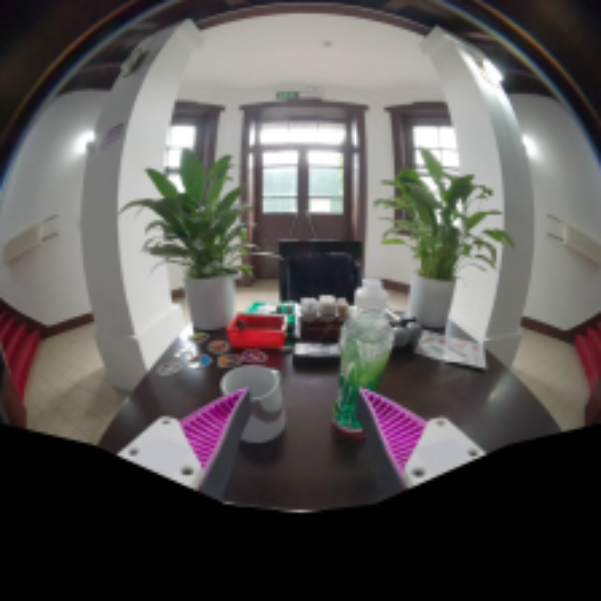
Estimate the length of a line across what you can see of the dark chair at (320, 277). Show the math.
True size ≈ 33.3 cm
Endpoints: (288, 277), (358, 277)
Size in the image = 358 - 288 = 70 px
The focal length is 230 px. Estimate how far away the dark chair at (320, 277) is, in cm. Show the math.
Distance = focal length · true size / size in the image = 230 · 33.3 / 70 = 109.4 cm
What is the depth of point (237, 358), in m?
0.532
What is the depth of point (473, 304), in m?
1.049
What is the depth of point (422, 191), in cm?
54.4
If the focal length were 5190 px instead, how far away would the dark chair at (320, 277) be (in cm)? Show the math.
Distance = focal length · true size / size in the image = 5190 · 33.3 / 70 = 2469.0 cm
